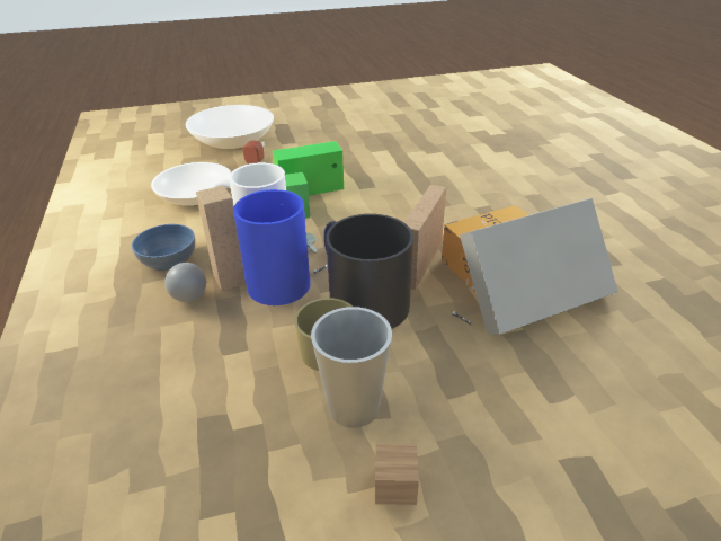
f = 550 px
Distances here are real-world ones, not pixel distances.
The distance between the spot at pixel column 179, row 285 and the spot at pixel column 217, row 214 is 8.8 cm.
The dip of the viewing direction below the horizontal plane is 36 degrees.
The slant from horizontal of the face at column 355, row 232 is 90 degrees.
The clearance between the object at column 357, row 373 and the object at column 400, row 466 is 3.8 cm.
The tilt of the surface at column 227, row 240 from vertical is 0 degrees.
